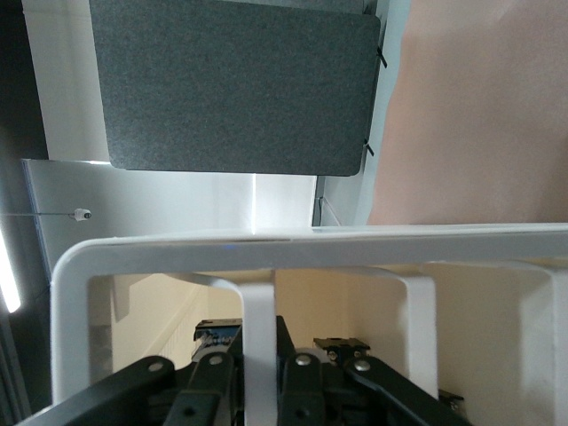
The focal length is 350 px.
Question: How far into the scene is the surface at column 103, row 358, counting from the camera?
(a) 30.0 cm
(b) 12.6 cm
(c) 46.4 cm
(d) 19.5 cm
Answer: b

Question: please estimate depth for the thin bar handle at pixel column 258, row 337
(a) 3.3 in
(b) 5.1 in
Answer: b

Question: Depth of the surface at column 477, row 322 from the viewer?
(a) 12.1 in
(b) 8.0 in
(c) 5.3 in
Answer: b

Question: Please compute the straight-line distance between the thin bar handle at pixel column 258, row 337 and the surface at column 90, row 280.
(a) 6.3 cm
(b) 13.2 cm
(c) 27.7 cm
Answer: a

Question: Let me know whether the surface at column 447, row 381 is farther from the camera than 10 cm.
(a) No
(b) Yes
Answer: b

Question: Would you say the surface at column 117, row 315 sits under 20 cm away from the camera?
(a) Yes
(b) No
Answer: a

